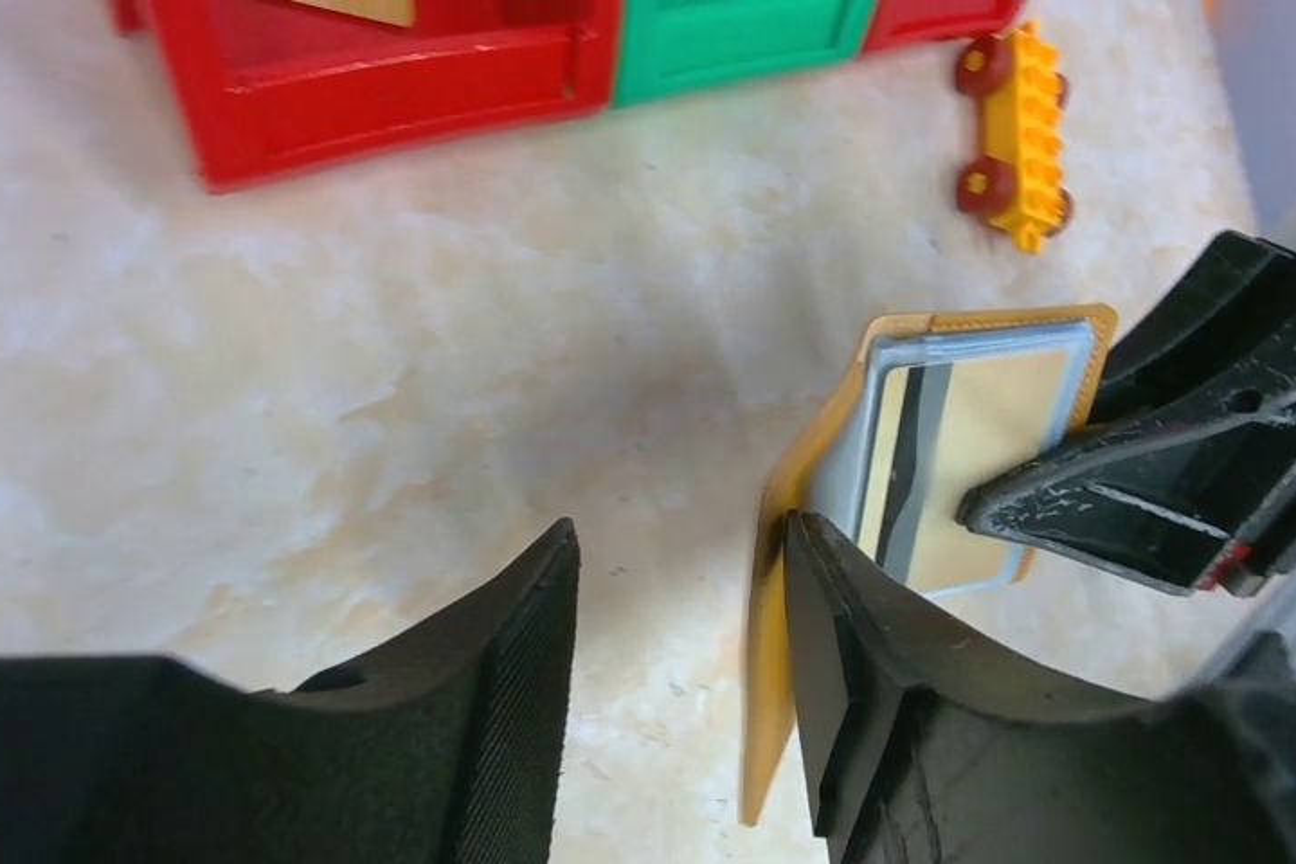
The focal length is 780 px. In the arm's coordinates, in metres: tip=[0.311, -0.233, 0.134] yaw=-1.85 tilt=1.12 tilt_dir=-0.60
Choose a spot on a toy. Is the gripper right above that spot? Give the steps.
Toy: pixel (1012, 193)
Going straight down, the gripper lands at: (492, 543)
Offset right in the image ≈ 0.238 m
Offset up in the image ≈ 0.169 m
Image right, in the arm's axes = (cos(yaw), sin(yaw)) = (cos(-1.85), sin(-1.85)) = (-0.276, -0.961)
Image up, in the arm's axes = (-sin(yaw), cos(yaw)) = (0.961, -0.276)
Move = offset right × image right + offset up × image up = 0.238 × (-0.276, -0.961) + 0.169 × (0.961, -0.276) = (0.097, -0.275) m
New position = tip + move = (0.311, -0.233) + (0.097, -0.275) = (0.408, -0.508) m
Distance to move = √(0.097² + (-0.275)²) = 0.292 m
Lined up (within 0.02 m)? 0.292 ≥ 0.02, so no
